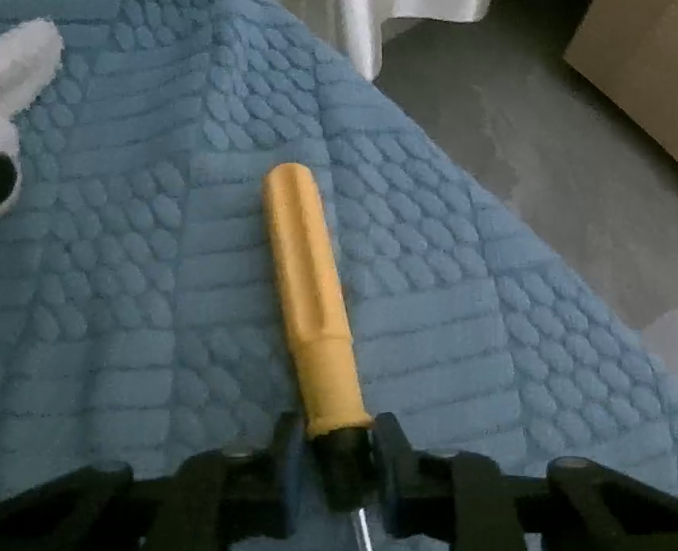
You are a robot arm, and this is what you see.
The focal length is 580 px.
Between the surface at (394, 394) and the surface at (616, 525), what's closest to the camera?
surface at (616, 525)
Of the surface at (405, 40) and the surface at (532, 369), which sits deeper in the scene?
surface at (405, 40)
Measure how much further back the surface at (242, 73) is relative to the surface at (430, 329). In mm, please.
35
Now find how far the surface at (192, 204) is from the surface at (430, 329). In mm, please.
96
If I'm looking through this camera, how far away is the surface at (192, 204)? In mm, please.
213
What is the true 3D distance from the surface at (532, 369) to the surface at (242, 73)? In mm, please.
163
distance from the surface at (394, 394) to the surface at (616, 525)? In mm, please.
126
